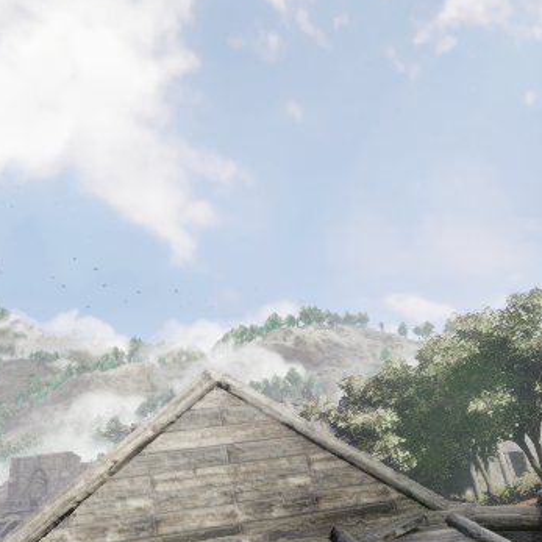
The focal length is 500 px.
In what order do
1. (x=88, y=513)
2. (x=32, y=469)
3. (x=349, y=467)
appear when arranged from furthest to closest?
(x=32, y=469)
(x=349, y=467)
(x=88, y=513)

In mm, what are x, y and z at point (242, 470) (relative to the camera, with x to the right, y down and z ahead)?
(-511, 3897, 9781)

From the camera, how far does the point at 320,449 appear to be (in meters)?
10.1

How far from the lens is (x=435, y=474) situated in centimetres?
2301

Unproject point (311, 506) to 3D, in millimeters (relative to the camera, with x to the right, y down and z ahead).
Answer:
(809, 4551, 9650)

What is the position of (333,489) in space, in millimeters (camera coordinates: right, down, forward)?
(1249, 4298, 9796)

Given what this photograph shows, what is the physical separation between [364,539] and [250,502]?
2.21 meters

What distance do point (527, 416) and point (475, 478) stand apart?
1519cm

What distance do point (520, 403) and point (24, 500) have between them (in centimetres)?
5397

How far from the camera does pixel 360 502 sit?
9.75 meters

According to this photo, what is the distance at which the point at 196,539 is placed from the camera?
929 cm

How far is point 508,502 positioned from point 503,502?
9.0 inches

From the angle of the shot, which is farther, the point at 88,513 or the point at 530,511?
the point at 530,511

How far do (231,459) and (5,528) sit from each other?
3213 cm

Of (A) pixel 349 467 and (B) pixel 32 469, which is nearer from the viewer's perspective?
(A) pixel 349 467

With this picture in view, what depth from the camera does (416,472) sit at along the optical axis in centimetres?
2222

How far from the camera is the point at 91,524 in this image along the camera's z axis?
9.24 metres

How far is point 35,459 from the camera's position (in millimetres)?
56780

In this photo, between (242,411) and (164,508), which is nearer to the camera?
(164,508)

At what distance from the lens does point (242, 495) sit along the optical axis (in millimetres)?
9617

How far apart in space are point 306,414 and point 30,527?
1574cm

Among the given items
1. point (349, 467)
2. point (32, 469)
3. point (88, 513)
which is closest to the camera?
point (88, 513)

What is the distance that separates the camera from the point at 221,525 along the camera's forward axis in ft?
30.8
